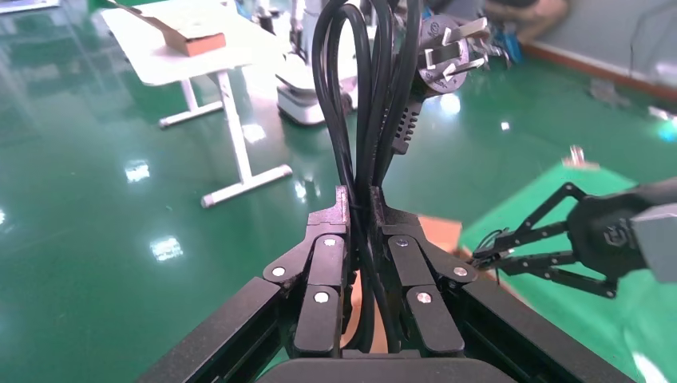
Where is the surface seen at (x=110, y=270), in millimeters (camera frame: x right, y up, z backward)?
(-968, -315, -1459)

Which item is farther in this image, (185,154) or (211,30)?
(185,154)

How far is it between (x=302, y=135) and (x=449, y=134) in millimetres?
970

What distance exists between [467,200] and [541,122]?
1032 mm

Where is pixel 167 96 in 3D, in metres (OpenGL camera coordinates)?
(-1.283, 0.744, -2.577)

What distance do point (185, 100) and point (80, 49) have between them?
1.521 meters

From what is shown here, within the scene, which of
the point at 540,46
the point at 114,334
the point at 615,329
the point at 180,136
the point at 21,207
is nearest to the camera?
the point at 615,329

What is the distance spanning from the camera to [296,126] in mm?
2329

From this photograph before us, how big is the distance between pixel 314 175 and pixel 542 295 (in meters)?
1.522

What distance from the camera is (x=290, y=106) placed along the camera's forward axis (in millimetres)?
2385

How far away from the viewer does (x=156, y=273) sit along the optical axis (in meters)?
1.447

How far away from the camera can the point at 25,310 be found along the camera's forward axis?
4.325ft

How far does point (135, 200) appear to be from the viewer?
1769 millimetres

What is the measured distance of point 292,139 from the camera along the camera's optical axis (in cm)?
222.5

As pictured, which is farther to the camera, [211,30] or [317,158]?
[317,158]

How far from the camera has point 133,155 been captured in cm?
205.2

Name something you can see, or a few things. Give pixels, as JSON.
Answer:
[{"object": "pronged plug", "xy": [447, 52]}]

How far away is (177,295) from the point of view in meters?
1.373
